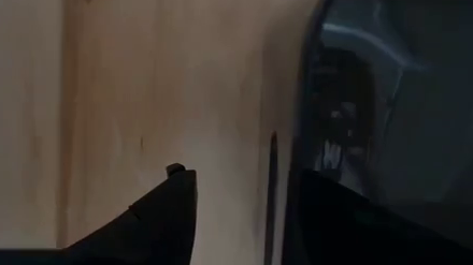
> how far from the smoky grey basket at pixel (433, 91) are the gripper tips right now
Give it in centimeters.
9.5
